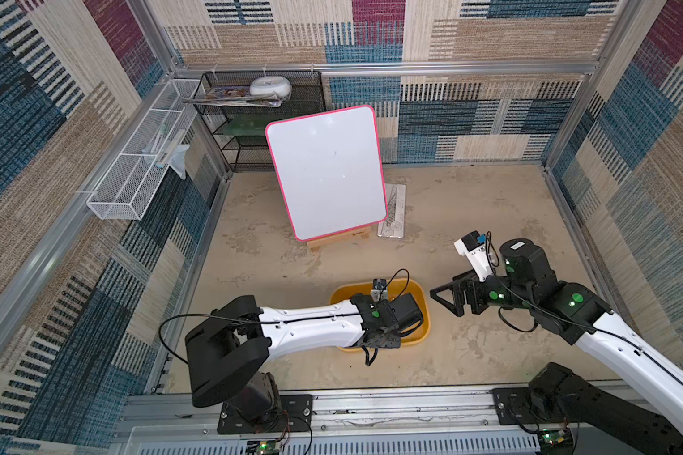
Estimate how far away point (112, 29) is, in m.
0.75
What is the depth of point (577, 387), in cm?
62.7
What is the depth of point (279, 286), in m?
0.94
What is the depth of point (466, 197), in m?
1.14
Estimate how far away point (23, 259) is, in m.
0.55
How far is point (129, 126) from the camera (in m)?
0.78
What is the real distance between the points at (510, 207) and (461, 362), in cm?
52.7
